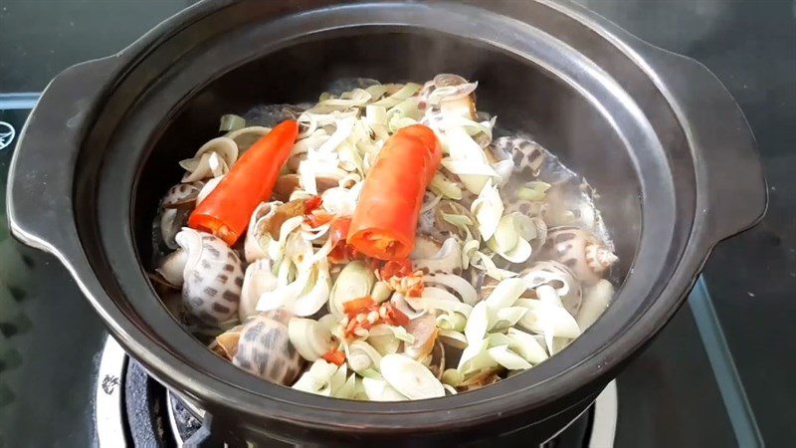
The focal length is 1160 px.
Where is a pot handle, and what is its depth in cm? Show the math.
Location: (54, 157)
Opposite edges: (30, 245), (80, 64)
Span in the image = √((80 - 30)² + (245 - 64)²) = 188 px
Real span ≈ 6.7 cm
Distance from the camera = focal length × real span / span in the image = 1160 × 6.7 / 188 = 41.3 cm
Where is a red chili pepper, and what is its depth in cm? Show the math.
Location: (395, 194)
Opposite edges: (370, 256), (422, 125)
Span in the image = √((422 - 370)² + (256 - 125)²) = 141 px
Real span ≈ 5.5 cm
Distance from the camera = focal length × real span / span in the image = 1160 × 5.5 / 141 = 45.2 cm
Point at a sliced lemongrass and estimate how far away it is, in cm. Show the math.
Location: (410, 377)
Opposite edges: (381, 361), (444, 395)
Span in the image = √((444 - 381)² + (395 - 361)²) = 72 px
Real span ≈ 2.6 cm
Distance from the camera = focal length × real span / span in the image = 1160 × 2.6 / 72 = 41.9 cm
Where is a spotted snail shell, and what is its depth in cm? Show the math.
Location: (210, 278)
Opposite edges: (199, 232), (220, 323)
Span in the image = √((220 - 199)² + (323 - 232)²) = 93 px
Real span ≈ 3.6 cm
Distance from the camera = focal length × real span / span in the image = 1160 × 3.6 / 93 = 44.9 cm
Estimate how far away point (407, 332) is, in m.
0.44
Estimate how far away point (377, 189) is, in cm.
45.5
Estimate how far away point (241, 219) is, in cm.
46.6
